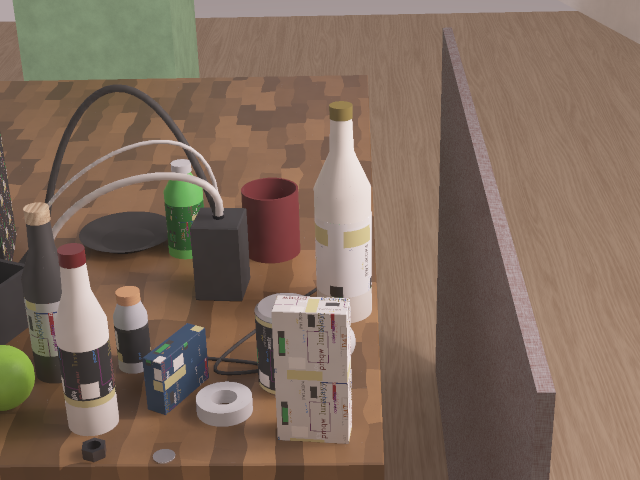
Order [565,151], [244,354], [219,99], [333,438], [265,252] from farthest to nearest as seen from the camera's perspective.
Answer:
[565,151], [219,99], [265,252], [244,354], [333,438]

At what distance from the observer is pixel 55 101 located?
244.3 centimetres

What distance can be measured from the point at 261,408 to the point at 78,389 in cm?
22.1

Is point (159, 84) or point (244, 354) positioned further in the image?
point (159, 84)

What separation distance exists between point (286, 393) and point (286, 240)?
1.507 feet

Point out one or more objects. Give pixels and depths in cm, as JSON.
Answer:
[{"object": "plate", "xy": [125, 232], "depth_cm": 184.6}]

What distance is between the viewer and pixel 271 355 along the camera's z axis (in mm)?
1394

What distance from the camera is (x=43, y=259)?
4.583 ft

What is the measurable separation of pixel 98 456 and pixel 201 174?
448 millimetres

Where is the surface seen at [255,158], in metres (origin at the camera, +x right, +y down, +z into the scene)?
(-0.119, -0.150, 2.125)

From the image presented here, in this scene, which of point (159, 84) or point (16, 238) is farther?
point (159, 84)

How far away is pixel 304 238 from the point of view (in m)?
1.819

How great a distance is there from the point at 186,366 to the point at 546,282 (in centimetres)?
204.6

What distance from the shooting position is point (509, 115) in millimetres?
4527

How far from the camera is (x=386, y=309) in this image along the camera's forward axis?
3.173m

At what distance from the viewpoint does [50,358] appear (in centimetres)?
144.5

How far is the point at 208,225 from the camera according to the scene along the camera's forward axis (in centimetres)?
159.9

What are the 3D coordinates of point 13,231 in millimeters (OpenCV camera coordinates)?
(-483, -13, 1819)
